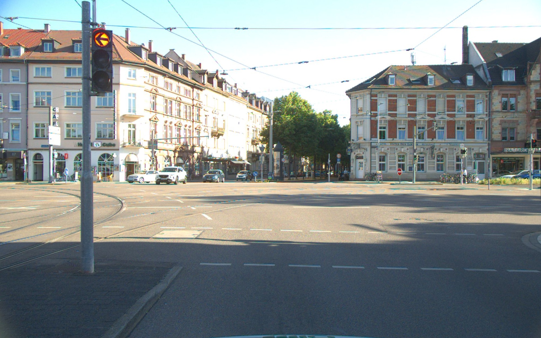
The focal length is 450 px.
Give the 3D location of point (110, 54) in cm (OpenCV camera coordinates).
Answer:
(-223, -145, 618)

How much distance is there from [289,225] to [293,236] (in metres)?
1.66

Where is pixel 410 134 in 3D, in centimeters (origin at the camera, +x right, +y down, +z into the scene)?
(1721, -381, 5796)

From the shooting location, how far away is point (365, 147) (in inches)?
2293

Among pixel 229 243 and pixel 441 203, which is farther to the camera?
pixel 441 203

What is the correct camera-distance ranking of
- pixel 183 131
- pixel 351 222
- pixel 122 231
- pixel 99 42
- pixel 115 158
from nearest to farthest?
pixel 99 42, pixel 122 231, pixel 351 222, pixel 115 158, pixel 183 131

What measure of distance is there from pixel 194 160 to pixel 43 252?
6663 centimetres

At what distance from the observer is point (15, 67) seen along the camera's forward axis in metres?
57.0

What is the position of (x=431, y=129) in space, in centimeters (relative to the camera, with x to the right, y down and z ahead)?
(2000, -443, 5813)

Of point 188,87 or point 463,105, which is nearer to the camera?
point 463,105

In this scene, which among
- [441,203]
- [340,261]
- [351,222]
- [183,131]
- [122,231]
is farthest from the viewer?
[183,131]

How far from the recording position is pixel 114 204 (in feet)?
56.3

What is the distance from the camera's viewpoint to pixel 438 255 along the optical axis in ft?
26.4

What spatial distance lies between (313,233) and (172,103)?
196ft

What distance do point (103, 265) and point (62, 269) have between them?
54cm

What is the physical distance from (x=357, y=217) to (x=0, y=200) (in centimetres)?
1509

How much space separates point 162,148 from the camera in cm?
6299

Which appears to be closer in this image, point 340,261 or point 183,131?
point 340,261

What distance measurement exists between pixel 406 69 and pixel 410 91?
18.1 ft

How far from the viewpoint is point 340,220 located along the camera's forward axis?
12961 millimetres

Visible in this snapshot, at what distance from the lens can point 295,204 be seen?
17.8 m

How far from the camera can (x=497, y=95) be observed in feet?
191

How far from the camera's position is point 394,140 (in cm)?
5768
